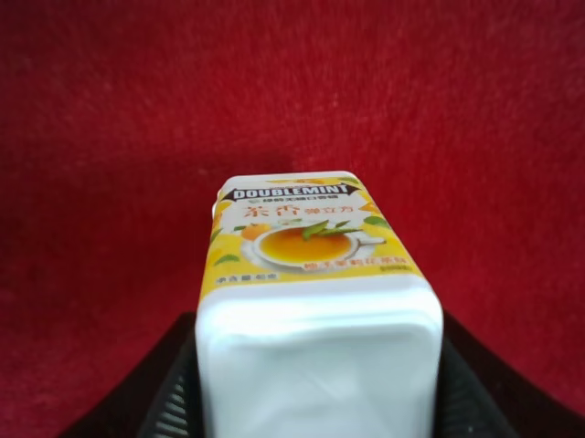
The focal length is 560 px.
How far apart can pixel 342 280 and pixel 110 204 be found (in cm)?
13.0

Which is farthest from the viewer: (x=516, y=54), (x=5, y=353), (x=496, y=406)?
(x=5, y=353)

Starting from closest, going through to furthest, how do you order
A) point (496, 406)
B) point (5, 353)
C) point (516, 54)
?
point (496, 406) → point (516, 54) → point (5, 353)

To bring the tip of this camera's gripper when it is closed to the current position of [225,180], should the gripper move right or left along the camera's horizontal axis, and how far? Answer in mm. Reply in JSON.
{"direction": "left", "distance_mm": 28}

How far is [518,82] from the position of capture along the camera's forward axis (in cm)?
18.3

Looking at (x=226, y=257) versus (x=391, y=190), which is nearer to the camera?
(x=226, y=257)

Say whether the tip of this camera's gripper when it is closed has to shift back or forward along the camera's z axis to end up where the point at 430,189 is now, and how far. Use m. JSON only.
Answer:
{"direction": "forward", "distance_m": 0.069}

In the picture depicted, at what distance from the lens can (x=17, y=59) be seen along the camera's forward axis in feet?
0.62

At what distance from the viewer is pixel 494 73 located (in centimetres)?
18.3

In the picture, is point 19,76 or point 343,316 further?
point 19,76

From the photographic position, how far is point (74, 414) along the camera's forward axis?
0.21m

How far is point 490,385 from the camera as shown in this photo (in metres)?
0.08

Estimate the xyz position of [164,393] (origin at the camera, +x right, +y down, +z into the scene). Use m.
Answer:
(-0.020, 0.026, 0.084)

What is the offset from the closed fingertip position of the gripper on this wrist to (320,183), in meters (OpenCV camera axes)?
(0.002, -0.036, 0.012)

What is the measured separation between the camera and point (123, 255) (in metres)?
0.20

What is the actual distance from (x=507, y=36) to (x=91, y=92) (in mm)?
139

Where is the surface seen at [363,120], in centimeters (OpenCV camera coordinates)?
(2.3, -3.3, 18.7)

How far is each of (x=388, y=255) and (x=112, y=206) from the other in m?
0.13

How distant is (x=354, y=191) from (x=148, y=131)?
0.09m

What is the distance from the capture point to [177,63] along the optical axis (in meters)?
0.19

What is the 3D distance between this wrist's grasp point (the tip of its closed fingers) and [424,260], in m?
0.08

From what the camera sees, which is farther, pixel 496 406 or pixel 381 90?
pixel 381 90

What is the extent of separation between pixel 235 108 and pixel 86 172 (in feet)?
0.18

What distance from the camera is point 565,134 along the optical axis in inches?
7.27

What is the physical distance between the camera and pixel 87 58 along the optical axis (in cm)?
18.9

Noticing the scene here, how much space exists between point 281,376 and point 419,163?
120mm

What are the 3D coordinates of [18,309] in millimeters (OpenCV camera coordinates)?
(-99, 32, 202)
